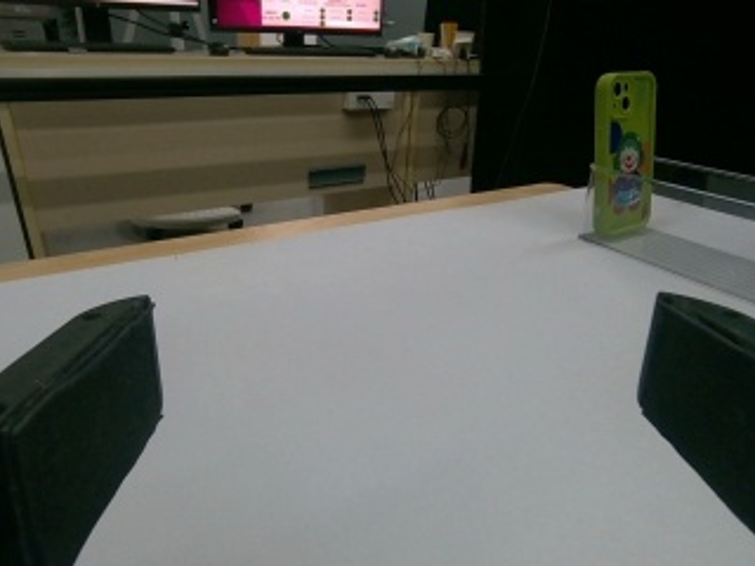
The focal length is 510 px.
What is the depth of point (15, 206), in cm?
124.9
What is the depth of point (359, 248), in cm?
46.4
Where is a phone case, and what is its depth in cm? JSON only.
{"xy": [624, 88], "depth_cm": 46.2}
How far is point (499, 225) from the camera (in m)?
0.537
